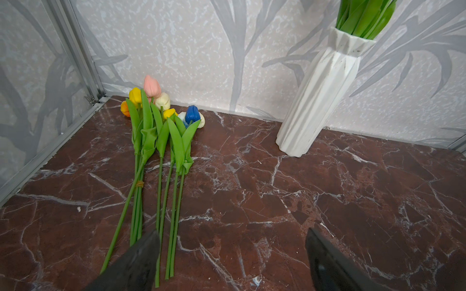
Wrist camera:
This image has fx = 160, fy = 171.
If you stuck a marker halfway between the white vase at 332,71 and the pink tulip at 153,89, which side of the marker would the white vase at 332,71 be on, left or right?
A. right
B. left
A. right
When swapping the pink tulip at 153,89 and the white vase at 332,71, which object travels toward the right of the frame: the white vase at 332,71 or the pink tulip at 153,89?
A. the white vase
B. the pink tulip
B. the pink tulip
